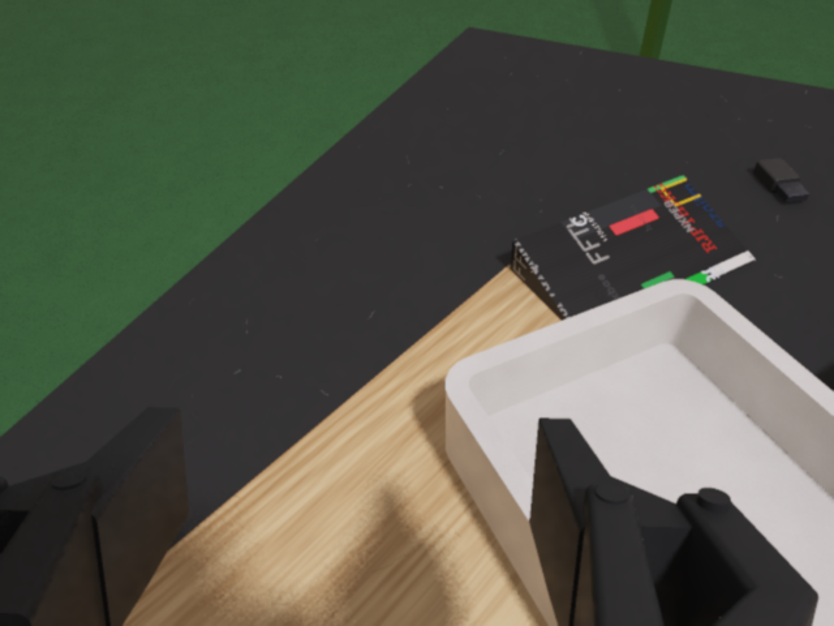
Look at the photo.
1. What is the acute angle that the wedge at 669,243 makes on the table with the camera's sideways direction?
approx. 28 degrees
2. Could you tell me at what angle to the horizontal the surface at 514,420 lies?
approx. 0 degrees
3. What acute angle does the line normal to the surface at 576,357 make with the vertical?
approx. 90 degrees
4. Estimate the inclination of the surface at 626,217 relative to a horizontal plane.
approx. 18 degrees
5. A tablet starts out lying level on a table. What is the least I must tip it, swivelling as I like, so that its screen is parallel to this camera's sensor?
approx. 46 degrees
